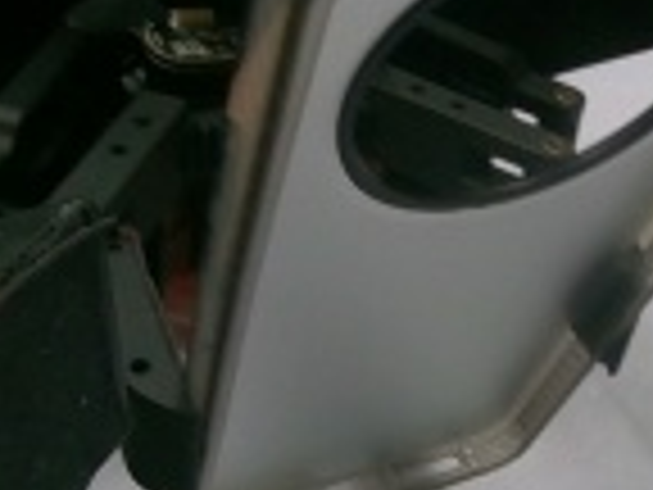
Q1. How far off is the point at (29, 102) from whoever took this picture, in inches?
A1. ~7.9 inches

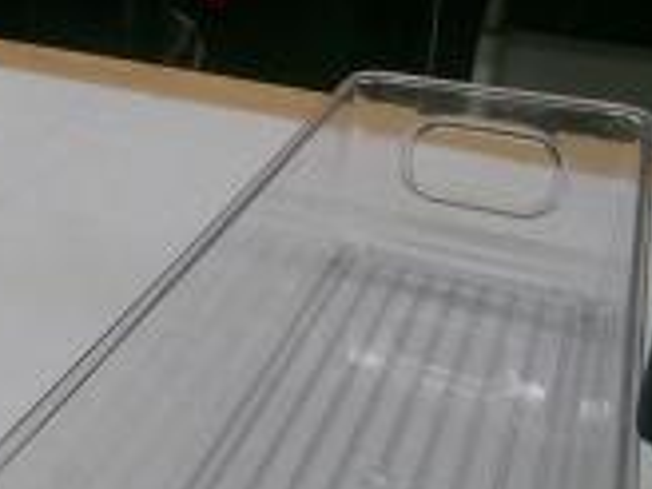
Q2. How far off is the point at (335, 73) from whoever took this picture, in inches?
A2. ~70.9 inches

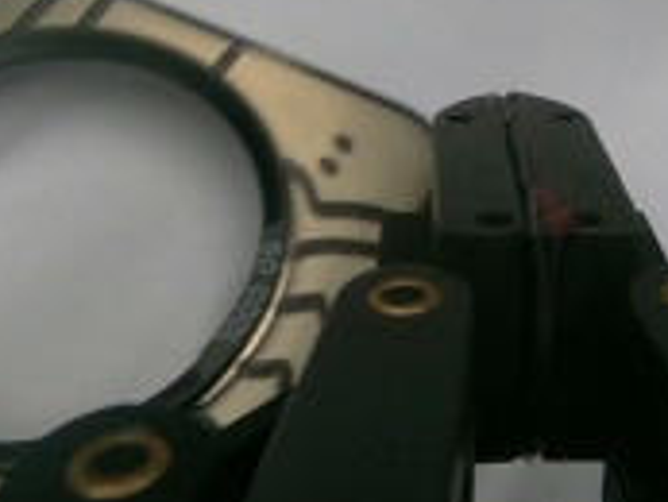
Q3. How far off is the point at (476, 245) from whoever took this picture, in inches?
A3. ~3.0 inches

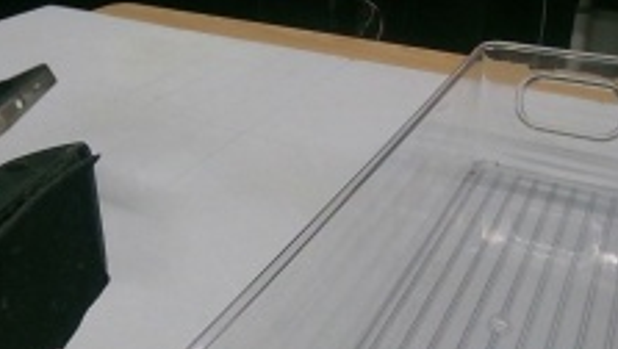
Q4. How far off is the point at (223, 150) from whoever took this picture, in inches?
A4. ~14.9 inches

